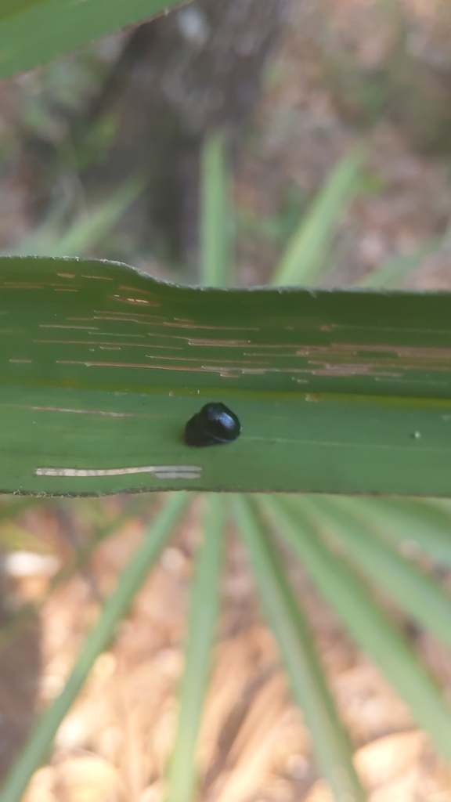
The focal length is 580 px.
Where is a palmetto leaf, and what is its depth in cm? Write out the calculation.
Location: (319, 225)
Edges: (287, 284), (361, 149)
Apparent span = sqrt((361 - 287)**2 + (284 - 149)**2) = 154 px
Real span ~ 9.2 cm
Depth = focal length * real span / apparent span = 580 * 9.2 / 154 = 34.6 cm
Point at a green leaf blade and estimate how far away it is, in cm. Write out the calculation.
Location: (215, 213)
Edges: (214, 131), (217, 286)
Apparent span = sqrt((217 - 214)**2 + (286 - 131)**2) = 155 px
Real span ~ 8.8 cm
Depth = focal length * real span / apparent span = 580 * 8.8 / 155 = 32.9 cm
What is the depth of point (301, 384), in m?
0.155
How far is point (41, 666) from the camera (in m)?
0.402
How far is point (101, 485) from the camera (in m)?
0.137
